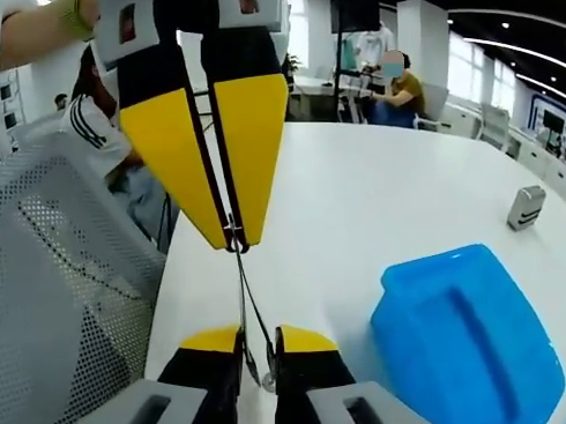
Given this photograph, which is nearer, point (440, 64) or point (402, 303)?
point (402, 303)

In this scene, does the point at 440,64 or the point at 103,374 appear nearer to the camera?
the point at 103,374

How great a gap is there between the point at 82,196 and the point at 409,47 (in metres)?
4.346

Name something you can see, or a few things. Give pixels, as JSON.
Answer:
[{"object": "thin dark tweezers", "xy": [243, 288]}]

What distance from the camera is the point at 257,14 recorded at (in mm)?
59

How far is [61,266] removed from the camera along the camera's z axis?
0.369 feet

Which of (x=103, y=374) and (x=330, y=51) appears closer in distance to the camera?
(x=103, y=374)

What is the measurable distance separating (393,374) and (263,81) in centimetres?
17.8

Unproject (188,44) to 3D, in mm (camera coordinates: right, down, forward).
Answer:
(-1459, -2738, 3064)

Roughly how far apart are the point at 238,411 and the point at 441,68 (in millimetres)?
4404

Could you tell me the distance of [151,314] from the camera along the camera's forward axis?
0.177 metres

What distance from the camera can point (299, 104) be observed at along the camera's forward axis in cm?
247.1

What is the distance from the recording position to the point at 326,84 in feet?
6.279

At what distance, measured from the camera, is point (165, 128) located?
0.055 metres

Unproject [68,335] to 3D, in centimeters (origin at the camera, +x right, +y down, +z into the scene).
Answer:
(-14.0, 8.6, 9.9)

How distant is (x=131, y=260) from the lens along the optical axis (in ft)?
0.576

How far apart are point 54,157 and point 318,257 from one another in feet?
0.802

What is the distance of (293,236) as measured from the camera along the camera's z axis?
0.250 m
